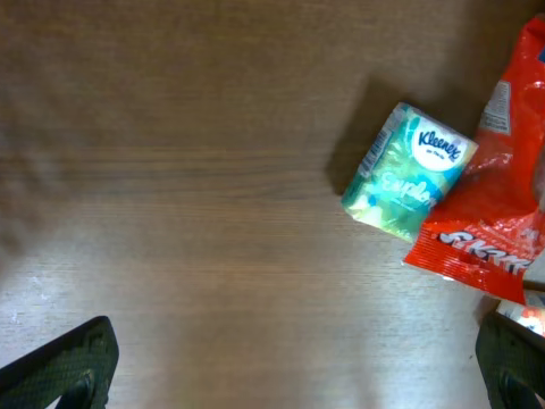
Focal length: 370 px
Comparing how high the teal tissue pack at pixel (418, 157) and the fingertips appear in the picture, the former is higher.
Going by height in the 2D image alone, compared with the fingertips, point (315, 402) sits lower.
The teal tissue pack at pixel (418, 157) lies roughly 6.0 inches from the fingertips.
